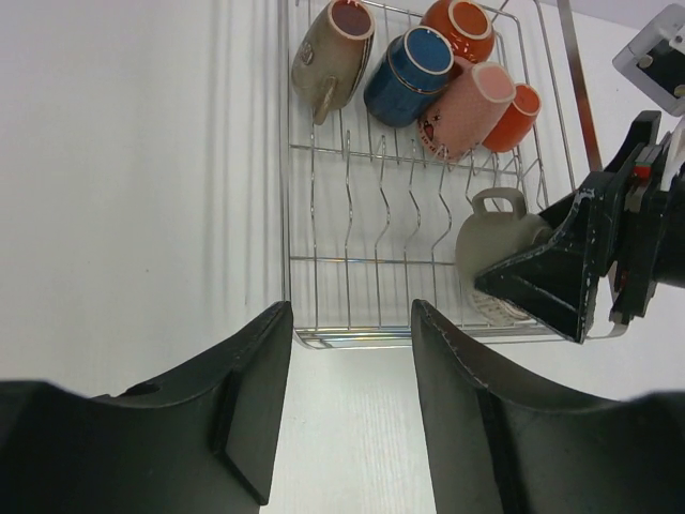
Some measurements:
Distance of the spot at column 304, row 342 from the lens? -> approximately 37.6 centimeters
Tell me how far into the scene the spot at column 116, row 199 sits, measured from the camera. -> approximately 35.3 centimeters
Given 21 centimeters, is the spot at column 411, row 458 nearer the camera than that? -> no
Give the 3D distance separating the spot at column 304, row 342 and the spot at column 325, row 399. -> approximately 5.5 centimeters
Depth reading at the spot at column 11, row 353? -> approximately 30.5 centimeters
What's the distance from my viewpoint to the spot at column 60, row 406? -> approximately 3.9 centimeters
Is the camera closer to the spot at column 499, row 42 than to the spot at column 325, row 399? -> no
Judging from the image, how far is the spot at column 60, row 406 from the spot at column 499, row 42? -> approximately 63.7 centimeters
